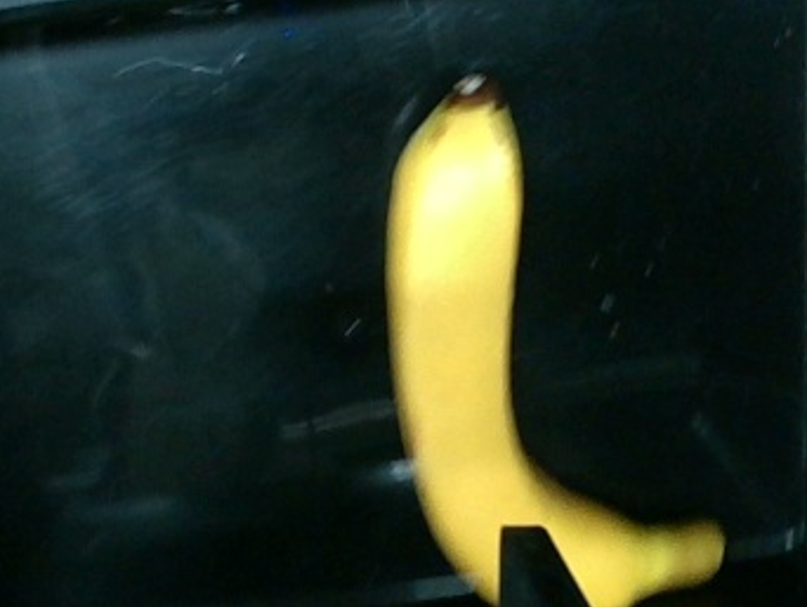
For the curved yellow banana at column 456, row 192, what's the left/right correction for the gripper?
6 centimetres to the right, roughly.
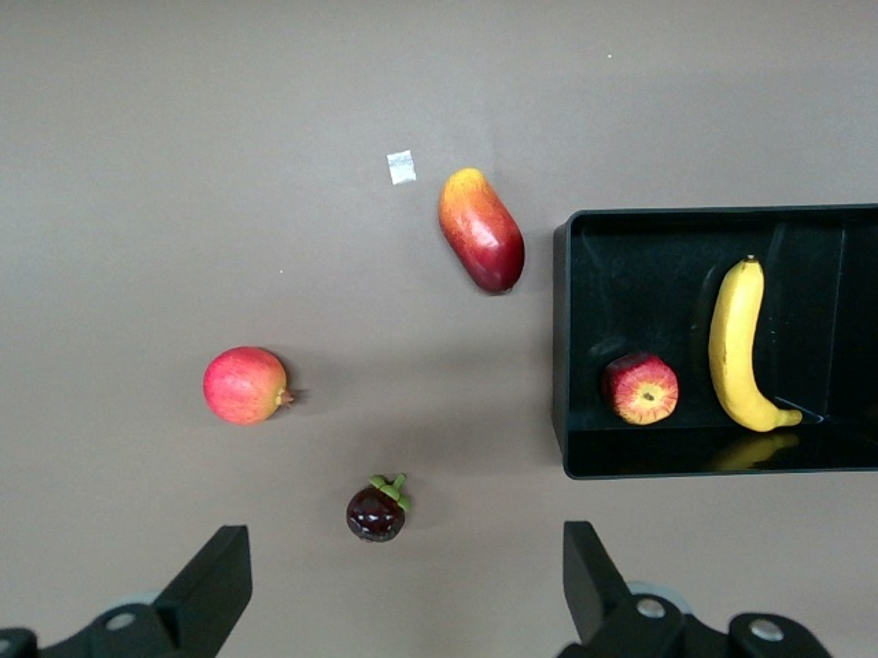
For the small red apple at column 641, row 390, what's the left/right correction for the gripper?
20 centimetres to the right, roughly.
